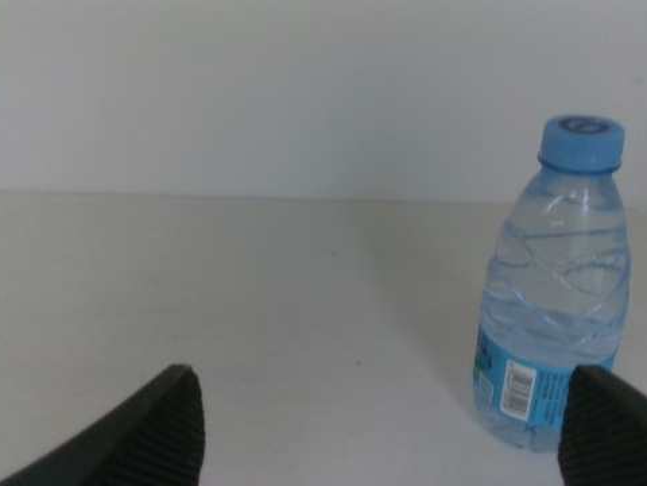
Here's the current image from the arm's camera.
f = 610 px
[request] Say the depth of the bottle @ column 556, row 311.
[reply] Estimated at 259 millimetres.
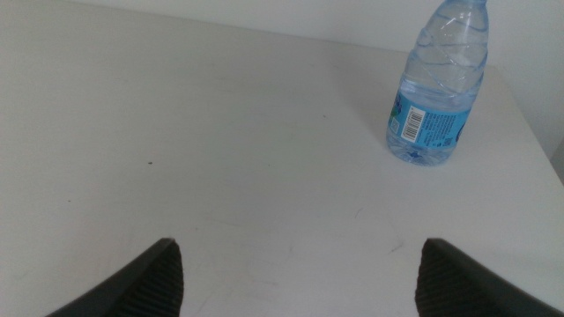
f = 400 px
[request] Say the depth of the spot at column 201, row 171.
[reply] Estimated at 345 millimetres.
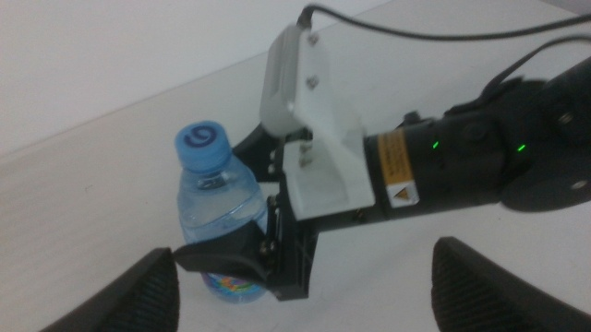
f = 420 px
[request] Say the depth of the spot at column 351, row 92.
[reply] Estimated at 556 millimetres.
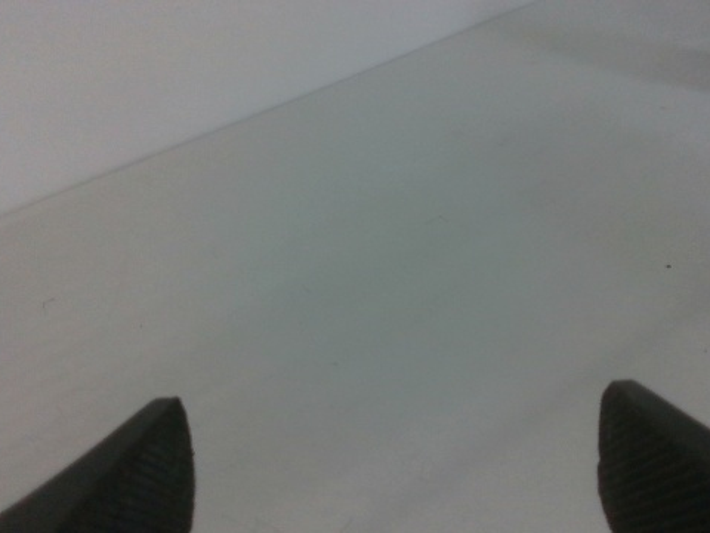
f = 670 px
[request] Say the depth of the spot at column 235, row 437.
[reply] Estimated at 385 millimetres.
